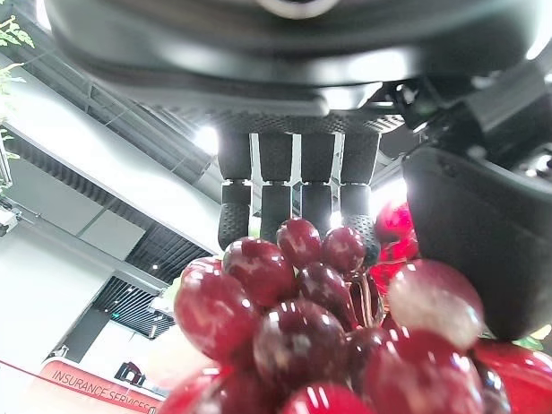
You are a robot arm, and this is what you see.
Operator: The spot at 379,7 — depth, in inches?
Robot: 1.7 in
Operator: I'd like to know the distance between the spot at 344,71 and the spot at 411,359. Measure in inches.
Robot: 2.5 in
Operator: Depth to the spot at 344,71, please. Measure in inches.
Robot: 2.1 in
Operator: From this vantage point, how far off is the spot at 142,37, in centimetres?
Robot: 4.8 cm
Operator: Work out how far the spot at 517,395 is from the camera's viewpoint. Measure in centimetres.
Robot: 6.2 cm
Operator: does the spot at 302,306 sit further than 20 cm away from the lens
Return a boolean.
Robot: False
